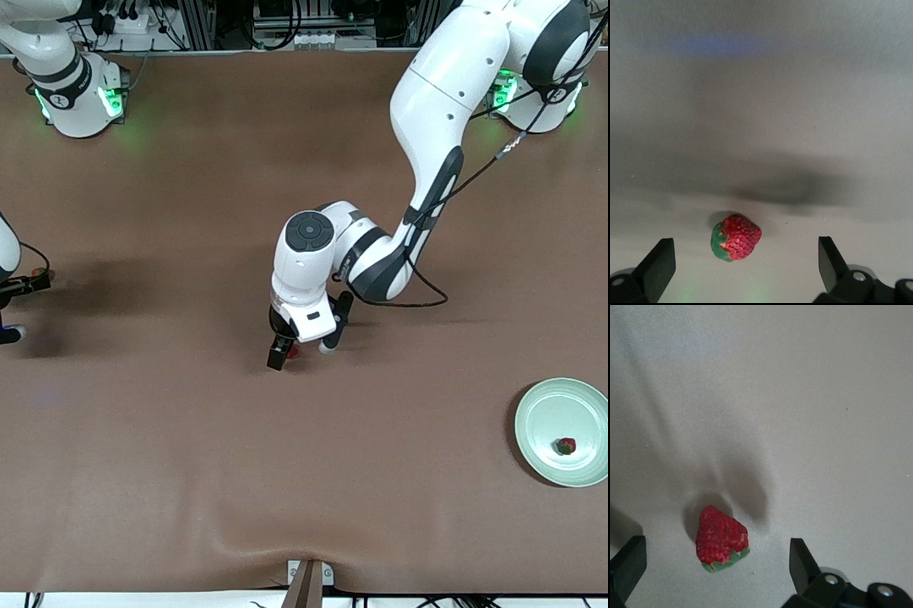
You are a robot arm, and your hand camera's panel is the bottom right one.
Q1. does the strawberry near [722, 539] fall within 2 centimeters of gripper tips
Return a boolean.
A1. False

